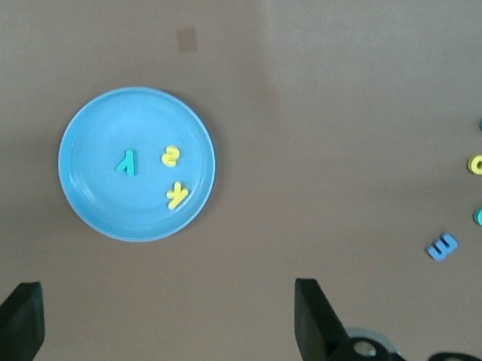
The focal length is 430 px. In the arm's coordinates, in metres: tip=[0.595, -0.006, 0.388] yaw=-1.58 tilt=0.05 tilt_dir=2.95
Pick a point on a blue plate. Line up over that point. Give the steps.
Blue plate: pixel (90, 189)
Spot straight below the gripper: (192, 135)
Error right in the picture ≈ -0.134 m
Error up in the picture ≈ -0.068 m
Picture right, in the arm's axes = (cos(yaw), sin(yaw)) = (cos(-1.58), sin(-1.58)) = (-0.009, -1.000)
Picture up, in the arm's axes = (-sin(yaw), cos(yaw)) = (1.000, -0.009)
Move = error right × picture right + error up × picture up = -0.134 × (-0.009, -1.000) + (-0.068) × (1.000, -0.009) = (-0.067, 0.135) m
Target = tip + move = (0.595, -0.006) + (-0.067, 0.135) = (0.528, 0.129) m
Length of the move = √((-0.067)² + 0.135²) = 0.151 m
Lined up to begin with (within 0.02 m)? 0.151 ≥ 0.02, so no
